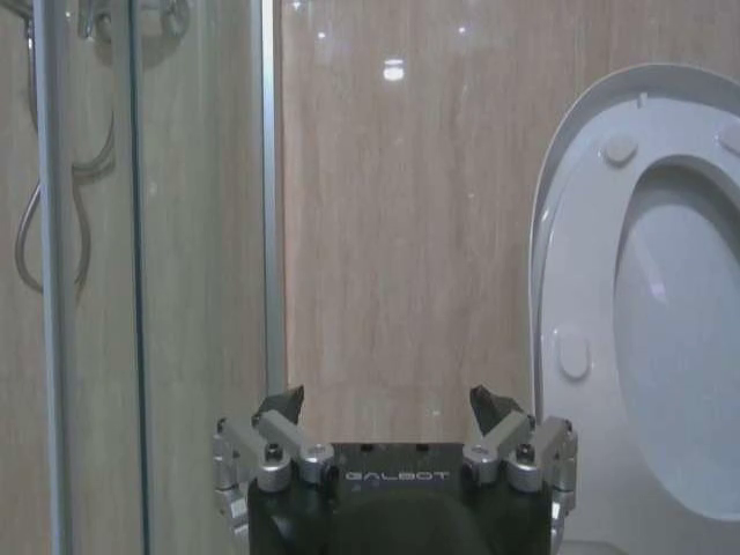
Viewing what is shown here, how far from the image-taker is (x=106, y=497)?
0.357m

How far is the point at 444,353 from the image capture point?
0.711 m

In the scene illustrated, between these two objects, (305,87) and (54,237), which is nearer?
(54,237)

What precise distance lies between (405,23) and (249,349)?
1.840 ft

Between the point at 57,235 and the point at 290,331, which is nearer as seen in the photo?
the point at 57,235

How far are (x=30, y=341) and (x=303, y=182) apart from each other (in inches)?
24.29

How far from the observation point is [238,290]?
0.660 m

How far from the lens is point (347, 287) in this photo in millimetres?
738

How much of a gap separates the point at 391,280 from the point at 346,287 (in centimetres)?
8.9

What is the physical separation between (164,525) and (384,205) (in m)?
0.517

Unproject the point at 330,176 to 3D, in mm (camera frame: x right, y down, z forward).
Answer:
(-81, -161, 749)

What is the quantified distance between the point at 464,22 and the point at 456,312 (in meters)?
0.424

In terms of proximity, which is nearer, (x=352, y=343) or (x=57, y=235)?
(x=57, y=235)

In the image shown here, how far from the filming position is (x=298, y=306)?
74.8cm

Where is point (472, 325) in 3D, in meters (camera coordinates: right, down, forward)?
(0.192, 0.059, 0.707)

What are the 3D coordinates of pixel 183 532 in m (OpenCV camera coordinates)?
(-0.240, 0.240, 0.479)

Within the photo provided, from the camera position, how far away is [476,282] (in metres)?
0.707

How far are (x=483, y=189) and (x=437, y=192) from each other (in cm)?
8.7

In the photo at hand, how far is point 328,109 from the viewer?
0.754 meters

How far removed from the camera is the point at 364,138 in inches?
29.23

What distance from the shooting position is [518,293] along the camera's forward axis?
70.1 centimetres
